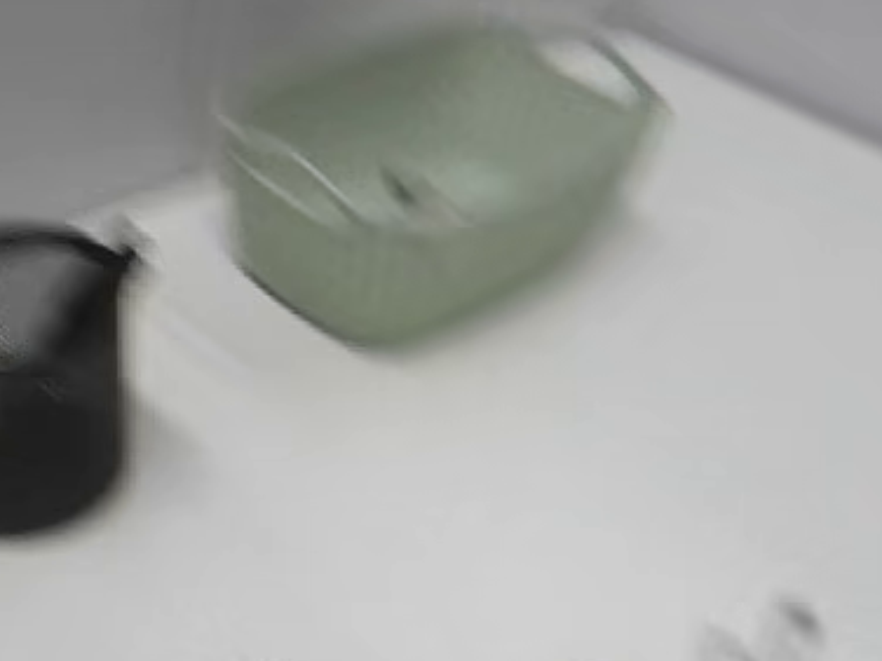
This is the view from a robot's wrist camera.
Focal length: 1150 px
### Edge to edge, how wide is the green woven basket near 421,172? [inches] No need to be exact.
9 in

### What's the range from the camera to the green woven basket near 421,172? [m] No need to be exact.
0.66 m

